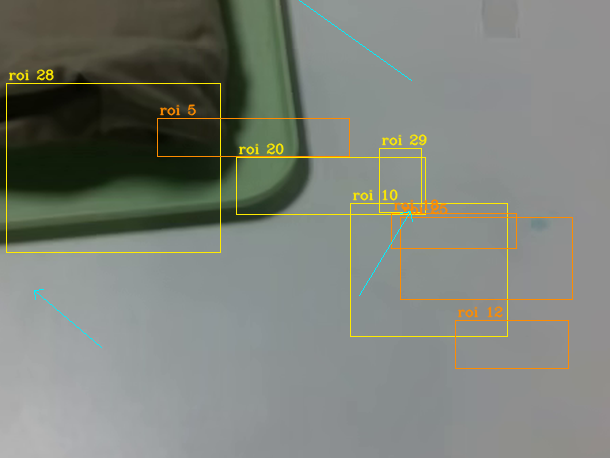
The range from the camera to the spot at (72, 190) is 406 mm.
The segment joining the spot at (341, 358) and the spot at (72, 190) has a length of 156 mm.
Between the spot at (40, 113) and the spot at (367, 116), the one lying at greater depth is the spot at (367, 116).
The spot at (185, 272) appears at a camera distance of 388 mm.
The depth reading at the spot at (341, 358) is 369 mm.
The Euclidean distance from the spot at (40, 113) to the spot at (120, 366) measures 117 mm.
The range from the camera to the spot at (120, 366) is 366 mm.
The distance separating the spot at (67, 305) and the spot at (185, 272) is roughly 56 mm.
